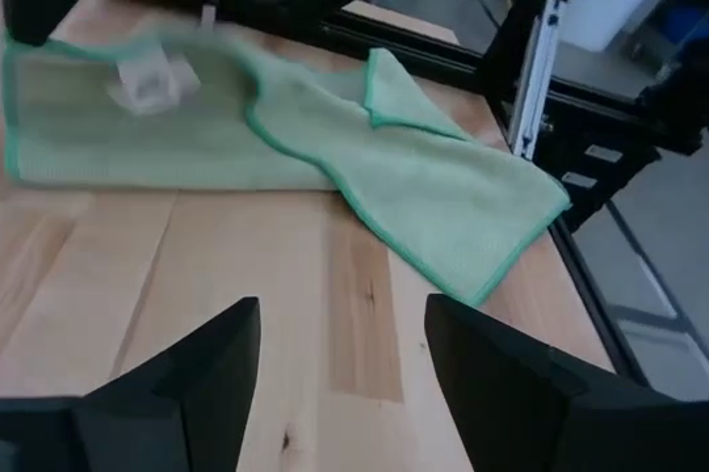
[request] If someone blew on the white tag located at (159,79) from the side facing the middle of the photo, which way would it drift in the image, right or left? Answer in JSON.
[reply] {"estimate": "left"}
[request] Which answer, left or right, is the true side of the gripper where the white tag located at (159,79) sits in the camera view? Answer in JSON.
[reply] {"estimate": "left"}
